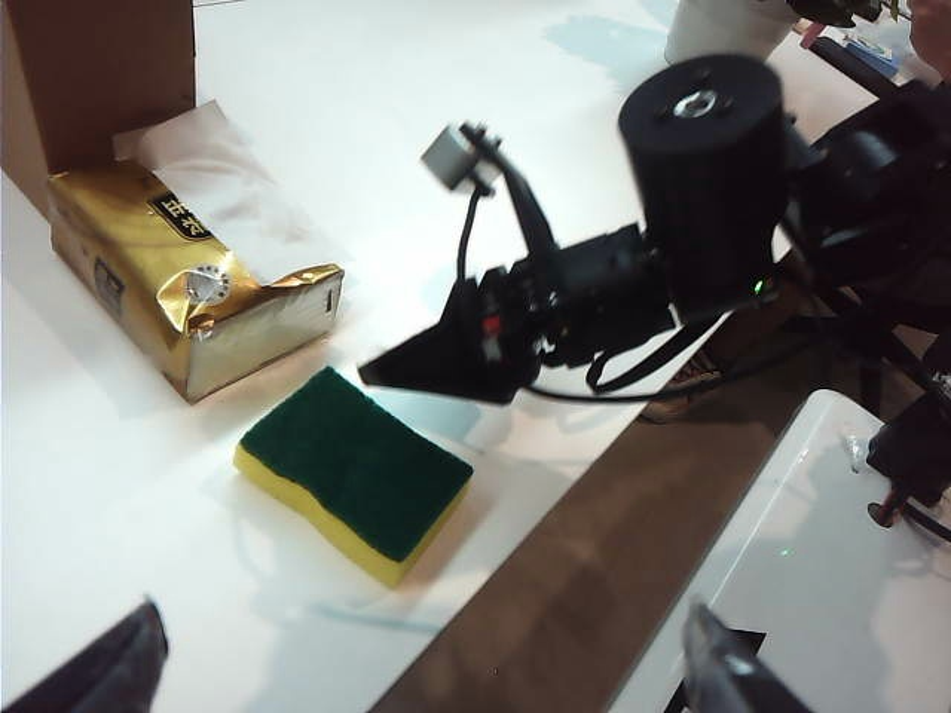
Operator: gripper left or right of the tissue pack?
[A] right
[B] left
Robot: A
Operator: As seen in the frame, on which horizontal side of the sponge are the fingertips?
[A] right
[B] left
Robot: A
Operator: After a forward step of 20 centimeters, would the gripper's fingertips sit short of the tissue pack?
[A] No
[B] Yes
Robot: B
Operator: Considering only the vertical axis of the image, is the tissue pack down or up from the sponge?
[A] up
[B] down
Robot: A
